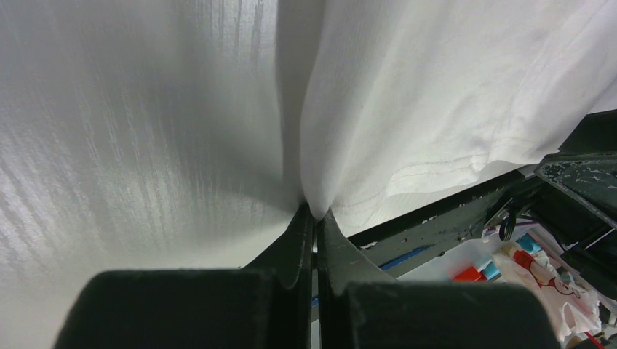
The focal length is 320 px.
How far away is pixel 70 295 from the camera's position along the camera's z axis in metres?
0.108

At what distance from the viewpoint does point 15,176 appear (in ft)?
0.227

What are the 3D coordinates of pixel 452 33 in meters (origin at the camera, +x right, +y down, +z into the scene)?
(0.046, -0.047, 0.104)

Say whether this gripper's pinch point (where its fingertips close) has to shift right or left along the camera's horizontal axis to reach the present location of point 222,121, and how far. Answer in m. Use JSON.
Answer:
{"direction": "left", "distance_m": 0.025}

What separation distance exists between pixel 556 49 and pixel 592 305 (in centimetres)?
70.9

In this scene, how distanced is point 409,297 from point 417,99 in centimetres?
10.2

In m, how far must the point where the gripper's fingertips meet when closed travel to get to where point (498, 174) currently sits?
0.213

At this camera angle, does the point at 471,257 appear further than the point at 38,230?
Yes

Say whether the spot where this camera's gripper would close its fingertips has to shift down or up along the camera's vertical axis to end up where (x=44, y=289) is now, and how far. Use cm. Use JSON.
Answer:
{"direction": "down", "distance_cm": 1.7}

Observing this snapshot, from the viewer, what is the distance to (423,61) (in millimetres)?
108

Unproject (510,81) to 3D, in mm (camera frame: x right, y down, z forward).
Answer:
(92, -43, 146)

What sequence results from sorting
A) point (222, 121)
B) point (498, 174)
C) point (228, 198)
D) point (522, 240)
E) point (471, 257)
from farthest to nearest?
point (522, 240) → point (471, 257) → point (498, 174) → point (228, 198) → point (222, 121)

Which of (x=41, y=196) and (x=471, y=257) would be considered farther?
(x=471, y=257)

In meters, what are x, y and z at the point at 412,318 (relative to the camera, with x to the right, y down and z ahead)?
(0.010, 0.014, 0.031)

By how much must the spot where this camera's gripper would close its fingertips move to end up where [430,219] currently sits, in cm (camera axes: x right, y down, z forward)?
(9.9, 1.9, 11.6)

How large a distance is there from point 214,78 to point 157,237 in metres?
0.062

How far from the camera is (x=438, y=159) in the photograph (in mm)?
164

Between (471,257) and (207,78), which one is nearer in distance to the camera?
(207,78)

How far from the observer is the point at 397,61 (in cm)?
10.2

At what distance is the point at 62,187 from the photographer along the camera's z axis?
7.6 cm

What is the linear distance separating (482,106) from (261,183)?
0.110 meters

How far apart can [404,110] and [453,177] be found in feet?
0.260

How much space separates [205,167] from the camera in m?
0.094

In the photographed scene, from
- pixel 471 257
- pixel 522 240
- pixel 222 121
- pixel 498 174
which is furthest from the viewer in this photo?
pixel 522 240

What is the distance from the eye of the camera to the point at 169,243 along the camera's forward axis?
11.2 centimetres

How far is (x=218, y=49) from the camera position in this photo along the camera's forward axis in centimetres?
7.0

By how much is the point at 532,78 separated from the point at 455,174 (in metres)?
0.061
